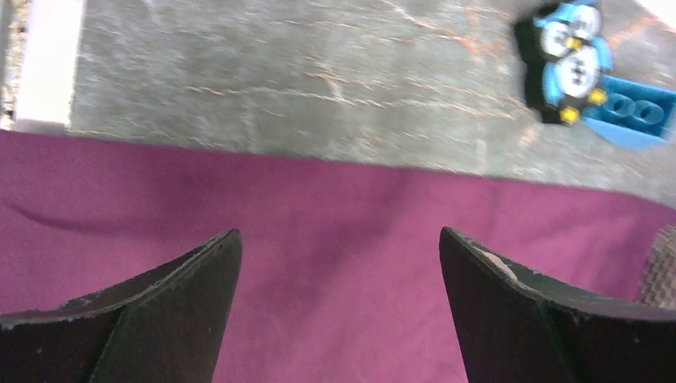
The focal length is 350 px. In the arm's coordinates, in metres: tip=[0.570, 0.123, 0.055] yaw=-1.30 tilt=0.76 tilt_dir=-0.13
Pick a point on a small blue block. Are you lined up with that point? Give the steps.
Small blue block: pixel (632, 119)
Spot straight below the gripper: (315, 215)
Offset right in the picture ≈ 0.215 m
Offset up in the picture ≈ 0.050 m
Picture right, in the arm's axes = (cos(yaw), sin(yaw)) = (cos(-1.30), sin(-1.30)) = (0.267, -0.964)
Picture up, in the arm's axes = (-sin(yaw), cos(yaw)) = (0.964, 0.267)
Move = offset right · picture right + offset up · picture up = 0.215 · (0.267, -0.964) + 0.050 · (0.964, 0.267) = (0.106, -0.194) m
Goal = tip + move = (0.570, 0.123) + (0.106, -0.194) = (0.676, -0.071) m
Length of the move = √(0.106² + (-0.194)²) = 0.221 m
Lined up (within 0.02 m)? 0.221 ≥ 0.02, so no
